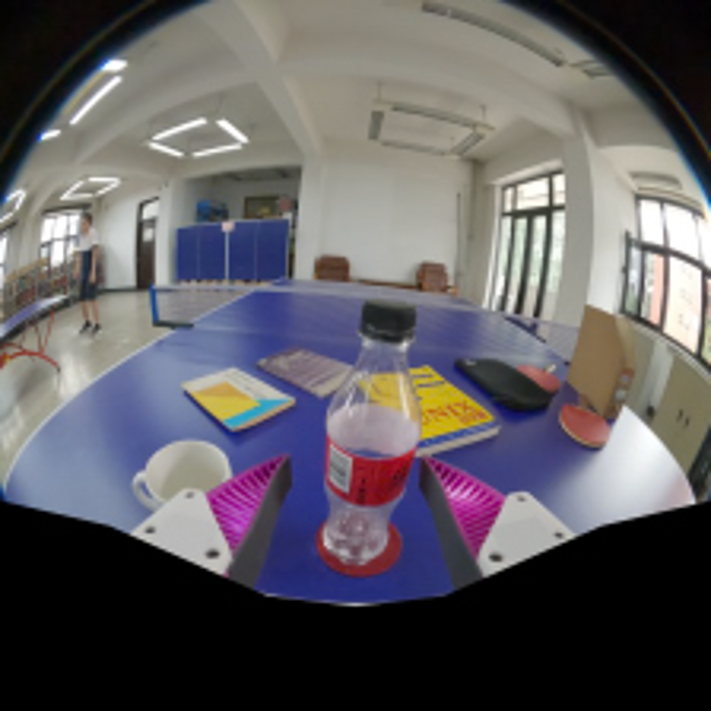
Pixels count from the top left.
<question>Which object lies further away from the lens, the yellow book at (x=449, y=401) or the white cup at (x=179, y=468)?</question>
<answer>the yellow book</answer>
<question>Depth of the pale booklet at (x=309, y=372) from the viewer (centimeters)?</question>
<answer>60.1 centimeters</answer>
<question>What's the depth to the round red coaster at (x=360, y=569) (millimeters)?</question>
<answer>209 millimeters</answer>
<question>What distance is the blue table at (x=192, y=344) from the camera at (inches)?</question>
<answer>27.7 inches</answer>
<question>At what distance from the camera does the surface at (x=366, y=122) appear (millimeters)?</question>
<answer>3759 millimeters</answer>
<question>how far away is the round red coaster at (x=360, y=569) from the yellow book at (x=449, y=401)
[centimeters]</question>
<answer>36.7 centimeters</answer>
